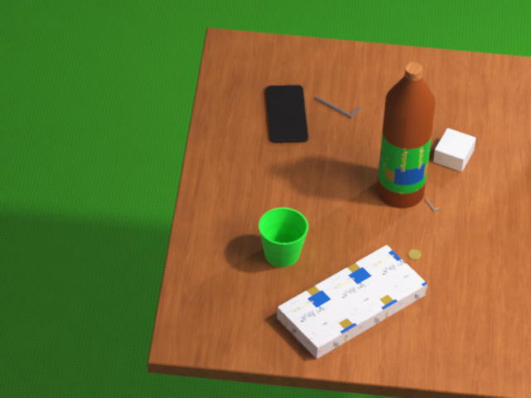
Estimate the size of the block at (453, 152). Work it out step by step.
Actual size ~ 7.0 cm
Edge pixels: (448, 167), (460, 132)
Apparent size = sqrt((460 - 448)**2 + (167 - 132)**2) = 37 px
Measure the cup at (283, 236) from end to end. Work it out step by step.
Actual size ~ 10.3 cm
Edge pixels: (283, 208), (283, 266)
Apparent size = 266 - 208 = 58 px
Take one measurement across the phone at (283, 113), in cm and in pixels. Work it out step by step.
Actual size ~ 7.3 cm
Edge pixels: (268, 115), (306, 112)
Apparent size = sqrt((306 - 268)**2 + (115 - 112)**2) = 38 px
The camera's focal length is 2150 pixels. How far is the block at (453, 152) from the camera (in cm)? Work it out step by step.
Distance = focal length * actual size / apparent size = 2150 * 7.0 / 37 = 406.8 cm
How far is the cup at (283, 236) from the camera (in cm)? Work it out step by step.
Distance = focal length * actual size / apparent size = 2150 * 10.3 / 58 = 381.8 cm
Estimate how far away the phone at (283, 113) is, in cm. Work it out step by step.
Distance = focal length * actual size / apparent size = 2150 * 7.3 / 38 = 413.0 cm
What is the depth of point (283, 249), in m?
3.753
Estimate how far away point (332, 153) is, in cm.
399.5
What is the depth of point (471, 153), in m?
4.001
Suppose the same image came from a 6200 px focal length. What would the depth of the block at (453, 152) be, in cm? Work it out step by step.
Distance = focal length * actual size / apparent size = 6200 * 7.0 / 37 = 1173.0 cm
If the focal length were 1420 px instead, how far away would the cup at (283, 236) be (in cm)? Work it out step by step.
Distance = focal length * actual size / apparent size = 1420 * 10.3 / 58 = 252.2 cm
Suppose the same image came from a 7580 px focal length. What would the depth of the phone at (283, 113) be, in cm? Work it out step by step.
Distance = focal length * actual size / apparent size = 7580 * 7.3 / 38 = 1456.2 cm
